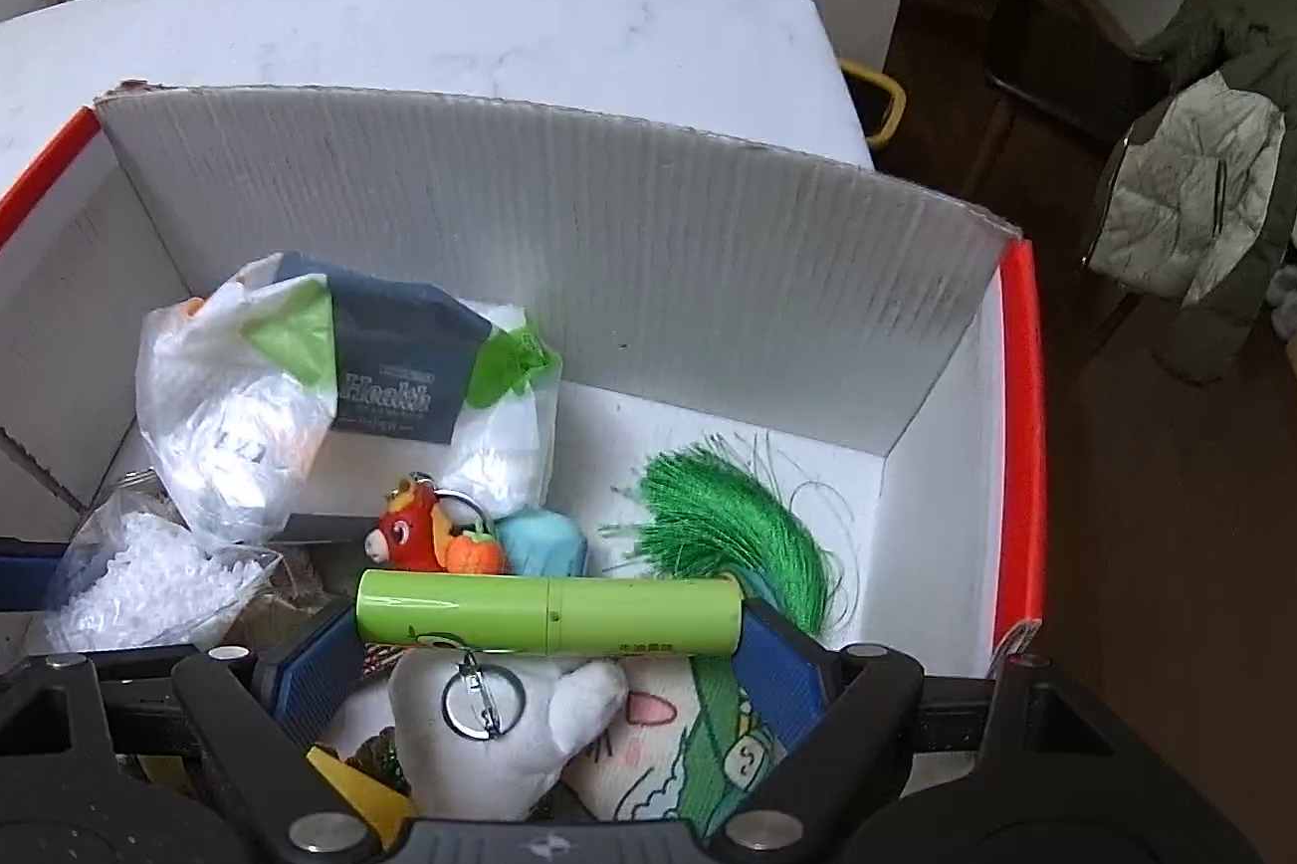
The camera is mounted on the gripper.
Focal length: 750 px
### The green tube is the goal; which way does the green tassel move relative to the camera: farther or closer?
Closer

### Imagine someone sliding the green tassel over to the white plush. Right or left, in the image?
Left

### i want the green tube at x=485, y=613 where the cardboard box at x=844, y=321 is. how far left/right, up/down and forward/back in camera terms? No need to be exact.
4 inches to the right, then 3 inches up, then 2 inches forward

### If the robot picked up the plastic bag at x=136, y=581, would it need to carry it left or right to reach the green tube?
Right

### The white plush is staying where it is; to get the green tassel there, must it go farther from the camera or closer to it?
Closer

